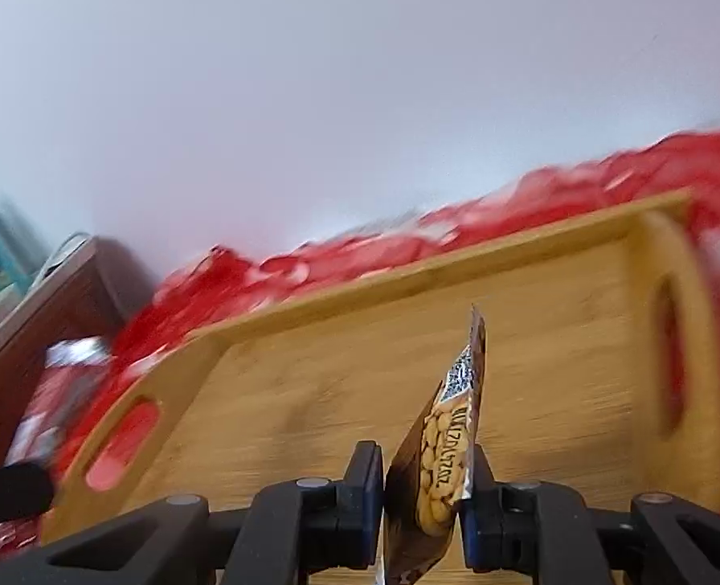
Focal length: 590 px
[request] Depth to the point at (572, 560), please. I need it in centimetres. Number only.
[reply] 6.8
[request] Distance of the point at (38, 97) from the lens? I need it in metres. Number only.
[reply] 0.672
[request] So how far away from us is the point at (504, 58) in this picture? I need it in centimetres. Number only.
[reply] 49.5
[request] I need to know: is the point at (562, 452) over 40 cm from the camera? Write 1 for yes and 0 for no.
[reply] 0
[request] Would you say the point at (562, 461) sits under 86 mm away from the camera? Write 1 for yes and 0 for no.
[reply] 0
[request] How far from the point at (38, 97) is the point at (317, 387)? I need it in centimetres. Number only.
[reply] 60.3
